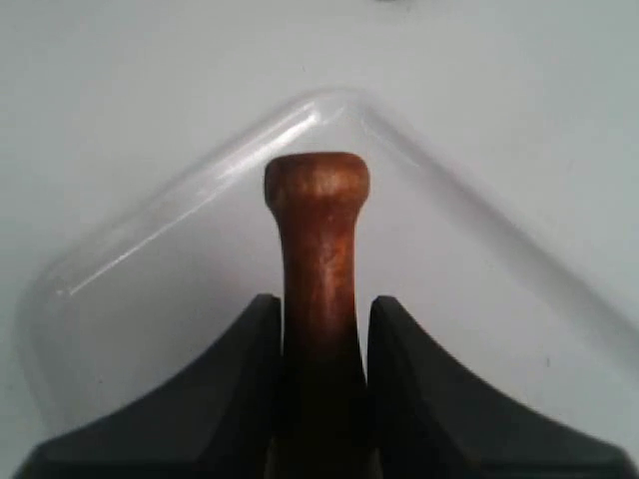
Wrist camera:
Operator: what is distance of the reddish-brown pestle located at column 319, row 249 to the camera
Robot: 103 mm, roughly.
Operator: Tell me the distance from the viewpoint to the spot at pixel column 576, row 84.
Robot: 246 mm from the camera.
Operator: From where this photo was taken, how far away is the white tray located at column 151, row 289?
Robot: Approximately 224 mm.
